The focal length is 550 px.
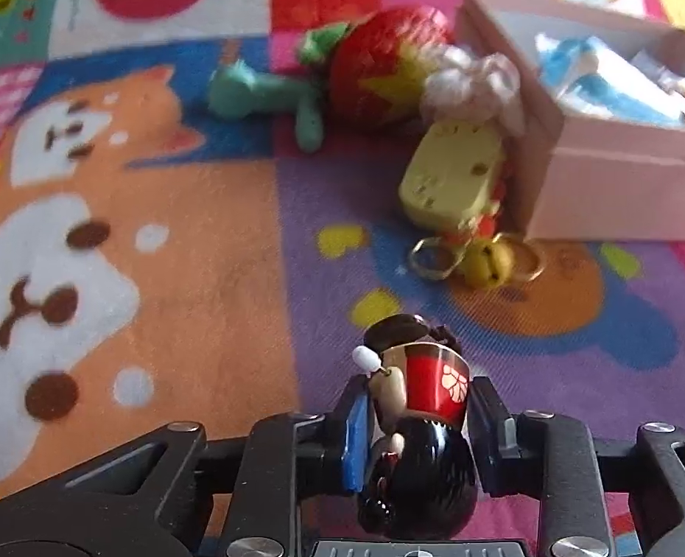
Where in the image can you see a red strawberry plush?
(393, 65)

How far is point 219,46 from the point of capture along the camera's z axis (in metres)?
0.394

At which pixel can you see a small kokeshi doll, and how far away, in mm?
[423, 435], 112 mm

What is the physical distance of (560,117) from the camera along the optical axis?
211 mm

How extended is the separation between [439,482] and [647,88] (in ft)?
0.755

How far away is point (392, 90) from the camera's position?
275 mm

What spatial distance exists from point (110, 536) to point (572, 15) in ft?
1.396

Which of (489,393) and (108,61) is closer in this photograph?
(489,393)

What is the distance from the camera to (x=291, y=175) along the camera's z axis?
0.917 ft

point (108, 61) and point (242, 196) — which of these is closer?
point (242, 196)

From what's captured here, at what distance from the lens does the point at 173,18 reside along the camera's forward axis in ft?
1.369

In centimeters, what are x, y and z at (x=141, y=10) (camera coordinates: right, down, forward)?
(-18.0, -22.5, 41.3)

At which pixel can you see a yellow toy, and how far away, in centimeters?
(452, 172), 24.3 centimeters

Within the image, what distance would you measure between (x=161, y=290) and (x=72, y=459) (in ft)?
0.266

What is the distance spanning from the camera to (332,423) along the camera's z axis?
0.348 feet

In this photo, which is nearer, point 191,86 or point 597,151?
point 597,151

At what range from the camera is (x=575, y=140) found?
0.213 metres

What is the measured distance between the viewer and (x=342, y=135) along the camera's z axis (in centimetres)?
30.7

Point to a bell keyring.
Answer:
(482, 264)

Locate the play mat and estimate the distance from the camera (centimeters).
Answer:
(121, 183), 27.0 centimeters

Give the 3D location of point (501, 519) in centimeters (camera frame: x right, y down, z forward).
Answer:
(4.7, 7.6, 15.6)

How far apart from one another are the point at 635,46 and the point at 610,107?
22.6cm
